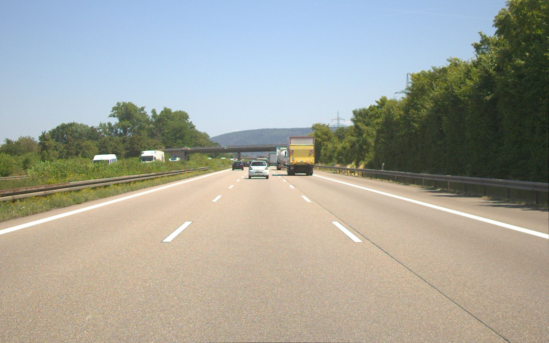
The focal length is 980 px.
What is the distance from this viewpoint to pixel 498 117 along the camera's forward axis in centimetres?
5133

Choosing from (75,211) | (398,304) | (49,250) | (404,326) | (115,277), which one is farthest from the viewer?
(75,211)

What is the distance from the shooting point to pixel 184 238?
748 inches

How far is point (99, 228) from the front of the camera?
2172cm

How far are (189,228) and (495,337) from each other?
1376cm

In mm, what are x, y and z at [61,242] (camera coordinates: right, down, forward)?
(-3829, 1347, 17773)

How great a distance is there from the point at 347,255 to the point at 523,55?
35.2 metres

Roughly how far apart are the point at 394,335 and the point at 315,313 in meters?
1.42

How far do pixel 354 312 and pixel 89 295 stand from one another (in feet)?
10.1

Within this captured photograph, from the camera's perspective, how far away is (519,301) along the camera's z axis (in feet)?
35.0

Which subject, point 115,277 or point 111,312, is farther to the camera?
point 115,277

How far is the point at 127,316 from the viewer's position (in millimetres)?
9541

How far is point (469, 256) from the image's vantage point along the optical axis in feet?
51.2

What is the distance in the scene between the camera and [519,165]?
4744cm

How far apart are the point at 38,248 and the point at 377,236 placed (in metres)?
6.69

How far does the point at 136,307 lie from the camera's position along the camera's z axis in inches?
397

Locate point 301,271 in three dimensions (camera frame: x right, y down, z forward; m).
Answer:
(0.39, 1.40, 13.41)

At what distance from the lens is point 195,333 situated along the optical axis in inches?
337

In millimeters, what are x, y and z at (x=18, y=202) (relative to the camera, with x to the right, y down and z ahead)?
(-6556, 873, 25251)

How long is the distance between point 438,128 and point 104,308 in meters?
62.1

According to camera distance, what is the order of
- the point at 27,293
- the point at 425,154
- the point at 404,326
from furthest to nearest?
1. the point at 425,154
2. the point at 27,293
3. the point at 404,326

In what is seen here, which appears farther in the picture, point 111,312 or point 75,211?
point 75,211

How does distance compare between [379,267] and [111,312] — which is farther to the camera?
[379,267]
